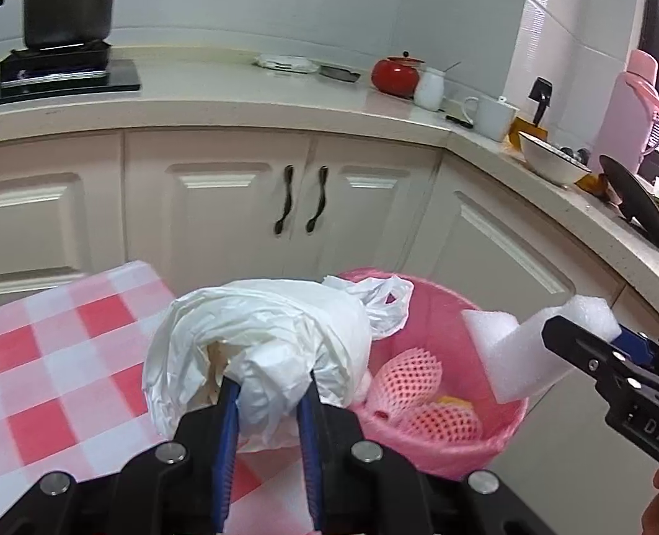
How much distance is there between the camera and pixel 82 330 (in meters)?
0.341

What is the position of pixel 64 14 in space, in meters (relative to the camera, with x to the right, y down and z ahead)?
(-0.439, -0.465, 0.442)

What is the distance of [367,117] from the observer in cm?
59.0

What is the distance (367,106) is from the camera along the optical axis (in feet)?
2.187

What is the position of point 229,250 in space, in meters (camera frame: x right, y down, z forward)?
(-0.175, -0.031, 0.653)

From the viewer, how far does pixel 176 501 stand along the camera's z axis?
2.49 inches

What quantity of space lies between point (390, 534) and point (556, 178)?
2.150 ft

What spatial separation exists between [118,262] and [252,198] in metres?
0.247

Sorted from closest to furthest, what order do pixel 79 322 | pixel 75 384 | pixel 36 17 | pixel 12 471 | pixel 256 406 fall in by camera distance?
pixel 256 406 < pixel 12 471 < pixel 75 384 < pixel 79 322 < pixel 36 17

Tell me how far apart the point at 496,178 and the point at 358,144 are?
26.0cm

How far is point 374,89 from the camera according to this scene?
102.9 centimetres

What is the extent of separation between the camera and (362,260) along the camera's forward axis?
2.743 feet

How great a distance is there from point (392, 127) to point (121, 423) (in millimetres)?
589

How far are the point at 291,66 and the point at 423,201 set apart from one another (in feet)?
1.709

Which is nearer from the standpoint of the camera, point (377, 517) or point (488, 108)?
point (377, 517)

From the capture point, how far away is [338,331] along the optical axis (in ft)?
0.439

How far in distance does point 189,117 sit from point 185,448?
0.478 metres

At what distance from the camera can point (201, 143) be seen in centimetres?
51.3

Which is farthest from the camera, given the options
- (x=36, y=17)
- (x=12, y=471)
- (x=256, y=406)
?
(x=36, y=17)

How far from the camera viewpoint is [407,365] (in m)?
0.432

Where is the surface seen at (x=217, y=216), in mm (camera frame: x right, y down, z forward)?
(-181, -85, 601)

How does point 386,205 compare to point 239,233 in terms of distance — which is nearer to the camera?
point 239,233

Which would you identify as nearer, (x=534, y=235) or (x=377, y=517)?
(x=377, y=517)
